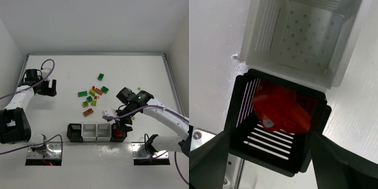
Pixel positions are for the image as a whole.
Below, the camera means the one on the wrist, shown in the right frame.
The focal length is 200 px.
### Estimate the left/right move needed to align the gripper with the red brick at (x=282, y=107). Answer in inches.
0.5 inches right

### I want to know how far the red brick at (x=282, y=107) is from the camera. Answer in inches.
About 7.8 inches

